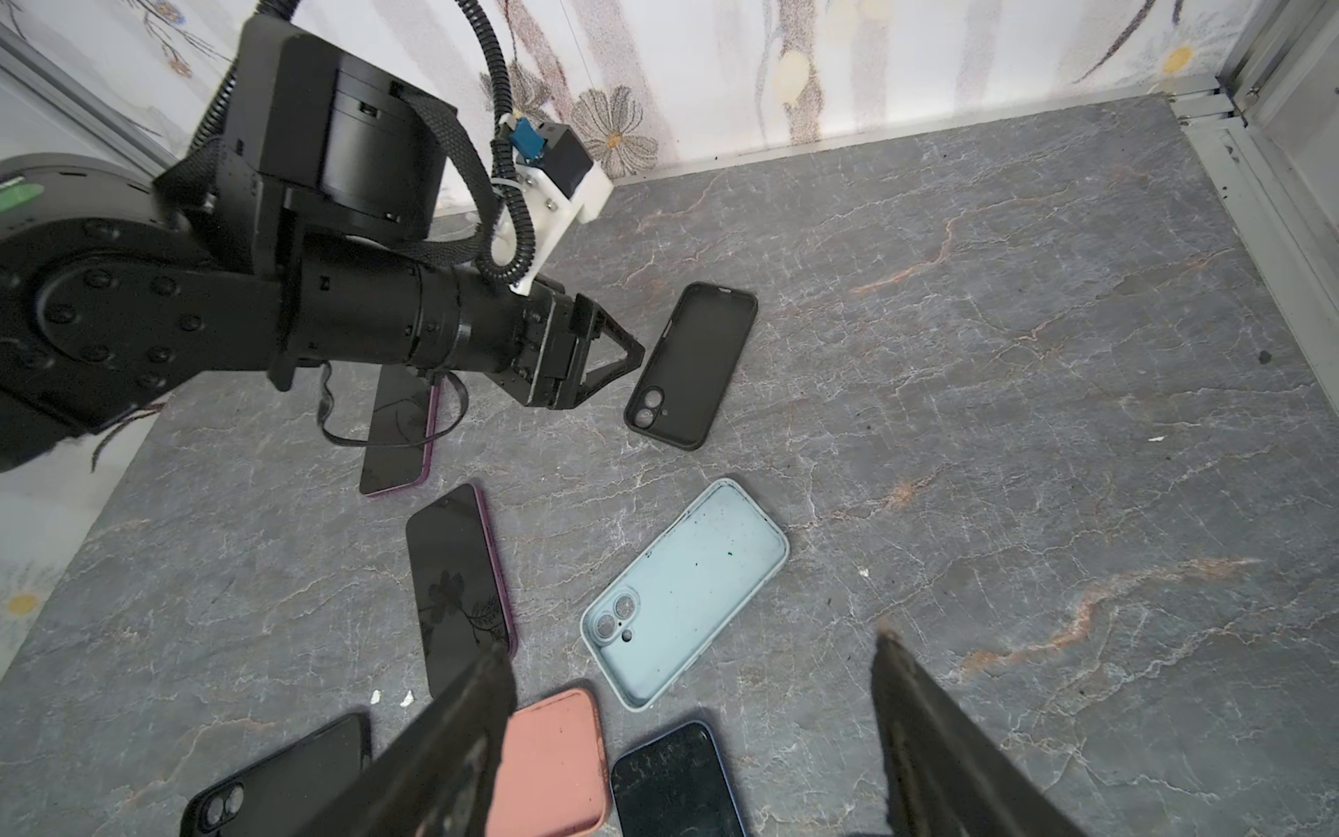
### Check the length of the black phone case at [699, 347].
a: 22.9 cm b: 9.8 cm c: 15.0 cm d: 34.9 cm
c

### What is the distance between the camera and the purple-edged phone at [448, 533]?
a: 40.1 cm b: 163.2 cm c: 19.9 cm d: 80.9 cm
a

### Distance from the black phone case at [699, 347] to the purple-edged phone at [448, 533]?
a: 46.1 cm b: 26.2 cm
b

